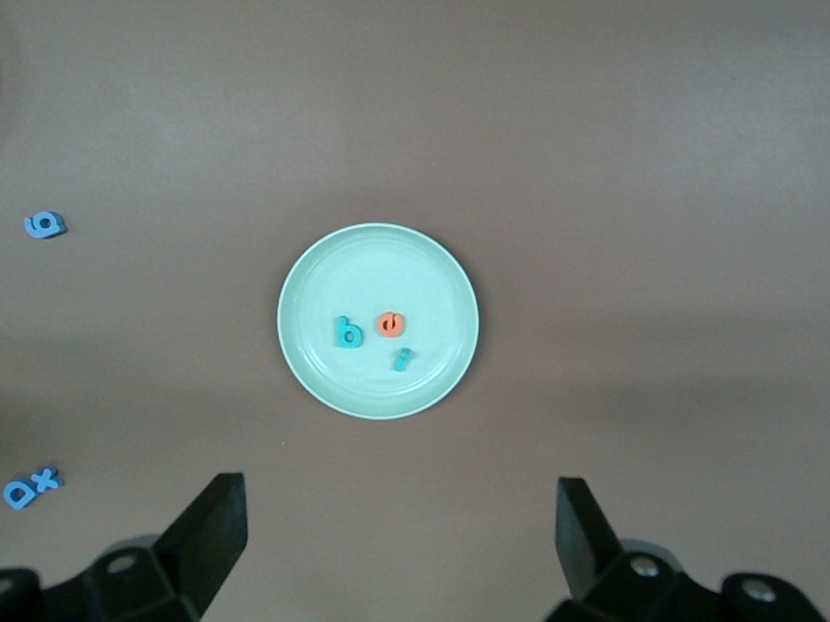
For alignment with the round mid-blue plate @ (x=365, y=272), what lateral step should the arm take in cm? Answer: left: 6.1
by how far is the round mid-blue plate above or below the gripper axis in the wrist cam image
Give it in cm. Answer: up: 4.0
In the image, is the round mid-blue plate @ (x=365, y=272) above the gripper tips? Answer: yes
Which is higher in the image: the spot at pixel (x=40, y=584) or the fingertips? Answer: the fingertips
